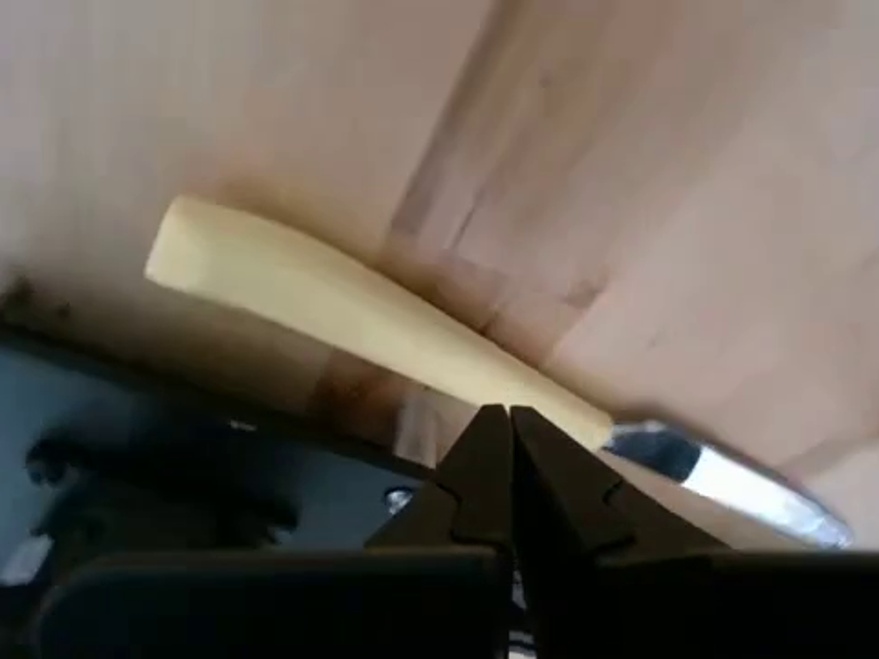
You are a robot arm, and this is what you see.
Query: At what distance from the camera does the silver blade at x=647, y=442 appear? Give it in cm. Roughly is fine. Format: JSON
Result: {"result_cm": 15}
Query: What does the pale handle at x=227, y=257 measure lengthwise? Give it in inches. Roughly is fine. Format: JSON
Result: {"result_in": 4}
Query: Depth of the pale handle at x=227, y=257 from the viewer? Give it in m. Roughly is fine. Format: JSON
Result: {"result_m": 0.11}
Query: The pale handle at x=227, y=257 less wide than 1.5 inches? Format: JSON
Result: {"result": true}
